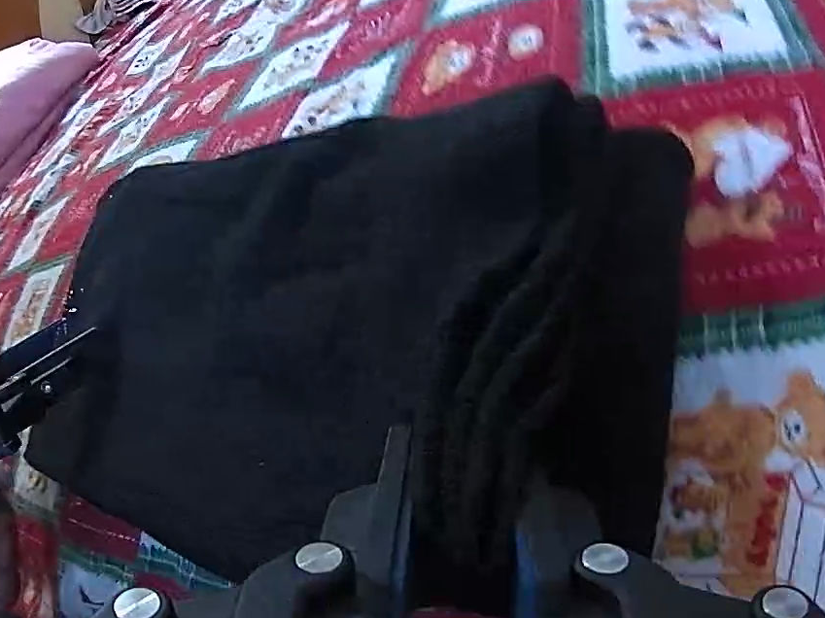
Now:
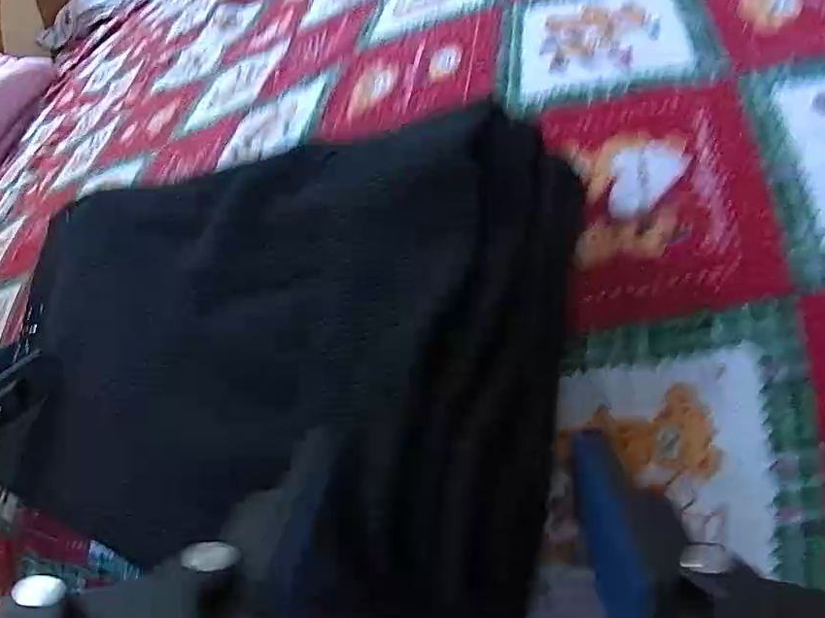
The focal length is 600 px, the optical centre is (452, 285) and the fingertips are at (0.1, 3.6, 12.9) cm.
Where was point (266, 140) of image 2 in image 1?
[333, 116]
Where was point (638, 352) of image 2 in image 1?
[755, 336]
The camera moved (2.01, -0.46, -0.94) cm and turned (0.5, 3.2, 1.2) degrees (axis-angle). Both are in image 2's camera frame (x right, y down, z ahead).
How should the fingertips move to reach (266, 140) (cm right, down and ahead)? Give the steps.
In image 1: (333, 116)
Lens distortion: too large to triangulate
Depth ≈ 31.1 cm
Right of the camera ≈ -10.2 cm
Down from the camera ≈ -7.9 cm
Offset = (right, down, depth) - fingertips = (-10.2, -7.9, 31.1) - (0.1, 3.6, 12.9) = (-10.3, -11.5, 18.2) cm
Between the fingers? no
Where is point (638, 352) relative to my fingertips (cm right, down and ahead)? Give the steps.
In image 1: (755, 336)
Lens distortion: too large to triangulate
Depth ≈ 14.7 cm
Right of the camera ≈ 4.8 cm
Down from the camera ≈ 1.7 cm
Offset = (right, down, depth) - fingertips = (4.8, 1.7, 14.7) - (0.1, 3.6, 12.9) = (4.7, -1.9, 1.8) cm
Between the fingers? no
